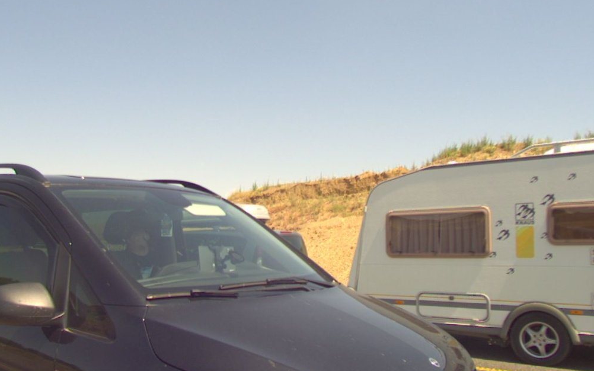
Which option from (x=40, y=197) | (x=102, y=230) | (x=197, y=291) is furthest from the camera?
(x=102, y=230)

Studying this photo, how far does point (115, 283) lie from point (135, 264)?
65 centimetres

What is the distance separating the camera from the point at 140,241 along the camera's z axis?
4.33 metres

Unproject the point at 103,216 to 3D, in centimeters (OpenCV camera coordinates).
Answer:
(-152, 23, 446)

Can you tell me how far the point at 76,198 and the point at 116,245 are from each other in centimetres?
61

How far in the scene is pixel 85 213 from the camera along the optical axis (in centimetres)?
443

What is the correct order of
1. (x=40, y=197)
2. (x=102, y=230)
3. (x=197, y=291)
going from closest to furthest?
1. (x=197, y=291)
2. (x=40, y=197)
3. (x=102, y=230)

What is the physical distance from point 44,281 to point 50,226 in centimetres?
60

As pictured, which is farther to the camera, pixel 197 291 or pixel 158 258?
pixel 158 258

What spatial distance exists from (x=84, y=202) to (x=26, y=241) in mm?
554

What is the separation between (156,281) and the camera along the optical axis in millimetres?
3758

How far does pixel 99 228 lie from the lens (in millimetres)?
4510

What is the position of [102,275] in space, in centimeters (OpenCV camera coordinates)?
(-122, 55, 354)

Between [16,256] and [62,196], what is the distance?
0.59m

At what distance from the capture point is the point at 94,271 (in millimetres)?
3451

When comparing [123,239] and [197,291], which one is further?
[123,239]

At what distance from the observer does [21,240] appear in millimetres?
4464

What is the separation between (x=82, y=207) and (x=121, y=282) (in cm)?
105

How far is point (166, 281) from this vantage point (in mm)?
3862

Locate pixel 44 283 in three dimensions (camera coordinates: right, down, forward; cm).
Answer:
(-201, 75, 444)

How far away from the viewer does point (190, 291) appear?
3.69 metres

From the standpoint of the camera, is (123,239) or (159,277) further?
(123,239)

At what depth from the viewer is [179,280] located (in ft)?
13.2
